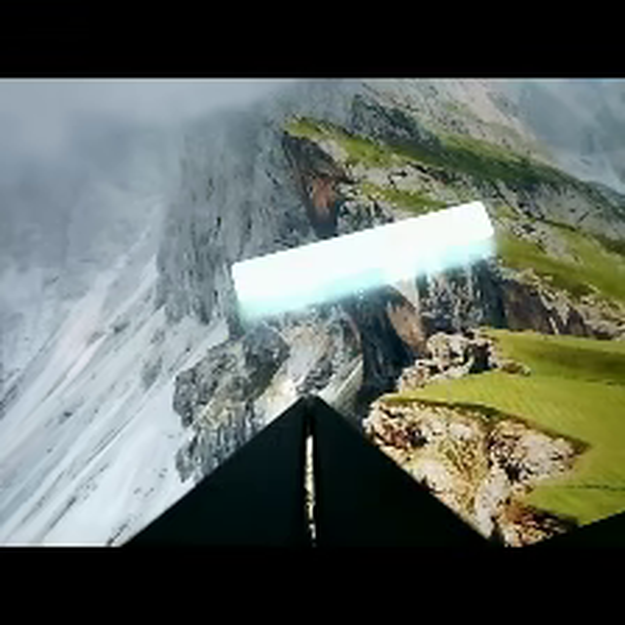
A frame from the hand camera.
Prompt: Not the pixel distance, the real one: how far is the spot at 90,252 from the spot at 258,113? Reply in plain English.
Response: About 21.0 cm.

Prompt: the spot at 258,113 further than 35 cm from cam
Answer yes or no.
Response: Yes.

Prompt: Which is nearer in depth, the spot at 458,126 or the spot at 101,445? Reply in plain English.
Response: The spot at 101,445, I think.

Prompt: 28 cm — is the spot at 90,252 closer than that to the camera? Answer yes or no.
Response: No.

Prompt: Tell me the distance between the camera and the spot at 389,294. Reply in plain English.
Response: The spot at 389,294 sits about 60.4 cm away.

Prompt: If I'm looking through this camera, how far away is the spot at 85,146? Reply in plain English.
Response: Around 62.9 cm.

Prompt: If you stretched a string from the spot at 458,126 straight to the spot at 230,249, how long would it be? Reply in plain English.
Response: Somewhere around 26.7 cm.

